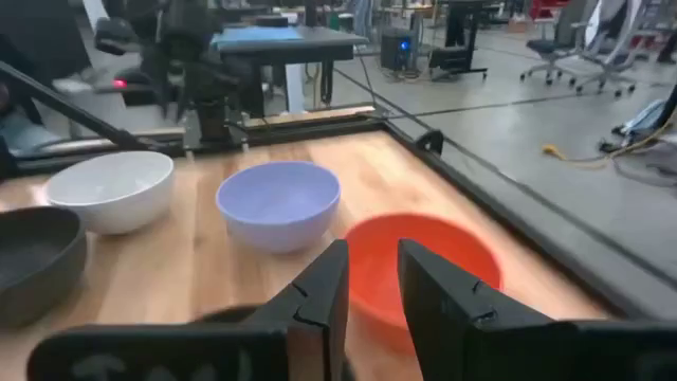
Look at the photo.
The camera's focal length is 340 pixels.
**Question:** Need the left-right offset of the lavender bowl at (278, 197) wrt the fingertips. Measure in centimeters.
**Answer:** 9.7cm left

**Question:** Can you tell me the distance from the gripper's fingers to the black bowl at (43, 241)? Measure in centimeters.
**Answer:** 44.9cm

**Question:** How far must you still advance to be level with the lavender bowl at (278, 197)? Measure in centimeters.
**Answer:** 35.3cm

**Question:** How much approach distance remains between the fingertips and the red bowl at (372, 237)? Measure in centimeters.
**Answer:** 23.1cm

